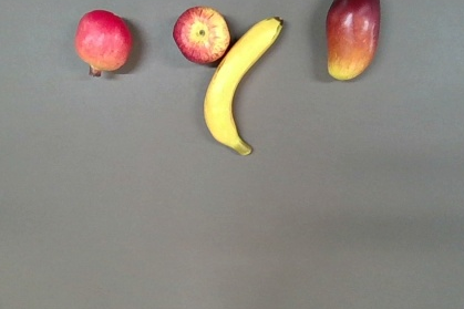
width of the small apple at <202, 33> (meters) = 0.073
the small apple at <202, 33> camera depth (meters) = 0.549
